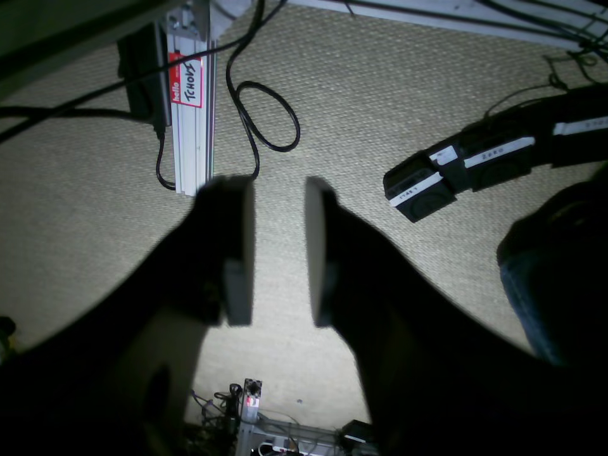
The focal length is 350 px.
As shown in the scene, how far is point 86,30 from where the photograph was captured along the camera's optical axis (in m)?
0.21

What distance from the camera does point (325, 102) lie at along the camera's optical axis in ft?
2.07

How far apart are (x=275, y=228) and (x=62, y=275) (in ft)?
2.49

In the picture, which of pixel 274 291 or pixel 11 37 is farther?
pixel 274 291

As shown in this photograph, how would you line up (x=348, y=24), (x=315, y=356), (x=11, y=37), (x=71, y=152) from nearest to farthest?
(x=11, y=37) < (x=348, y=24) < (x=71, y=152) < (x=315, y=356)

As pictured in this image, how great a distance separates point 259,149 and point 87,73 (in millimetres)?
386

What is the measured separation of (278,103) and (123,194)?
47.8 cm

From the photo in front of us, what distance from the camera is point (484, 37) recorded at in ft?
1.82

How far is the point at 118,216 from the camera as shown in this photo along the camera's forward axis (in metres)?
0.89

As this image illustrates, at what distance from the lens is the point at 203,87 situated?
552 mm

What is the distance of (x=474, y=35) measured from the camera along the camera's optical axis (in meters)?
0.56

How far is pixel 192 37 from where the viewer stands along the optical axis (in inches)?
19.51

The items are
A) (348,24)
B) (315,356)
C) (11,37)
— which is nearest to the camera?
(11,37)

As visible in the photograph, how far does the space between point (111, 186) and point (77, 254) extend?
1.056 feet

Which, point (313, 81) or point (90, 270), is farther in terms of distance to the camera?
point (90, 270)

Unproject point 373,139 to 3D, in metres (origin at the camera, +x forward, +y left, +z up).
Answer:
(0.677, -0.131, 0.170)

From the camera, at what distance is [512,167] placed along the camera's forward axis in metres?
0.62

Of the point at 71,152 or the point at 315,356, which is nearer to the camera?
the point at 71,152

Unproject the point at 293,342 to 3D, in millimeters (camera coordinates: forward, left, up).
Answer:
(1171, 38, -385)

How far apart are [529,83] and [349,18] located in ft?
1.05

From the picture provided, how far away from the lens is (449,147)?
2.049 feet

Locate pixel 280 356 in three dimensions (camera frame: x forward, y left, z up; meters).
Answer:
(1.240, 0.087, -0.462)

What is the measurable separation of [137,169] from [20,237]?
0.50 m
